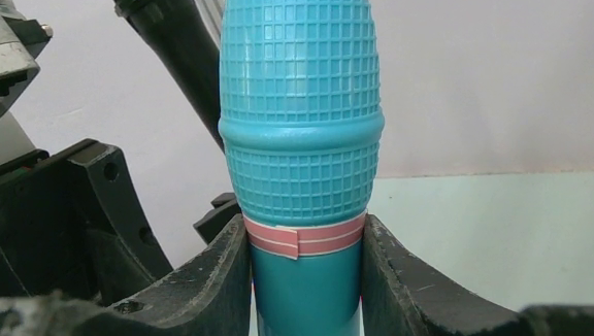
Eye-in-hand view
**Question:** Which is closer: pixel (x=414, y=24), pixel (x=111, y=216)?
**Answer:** pixel (x=111, y=216)

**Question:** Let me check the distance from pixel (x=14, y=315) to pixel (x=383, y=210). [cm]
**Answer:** 69.7

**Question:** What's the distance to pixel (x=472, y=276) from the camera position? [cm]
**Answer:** 49.8

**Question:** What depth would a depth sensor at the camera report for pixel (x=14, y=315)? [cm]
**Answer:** 3.4

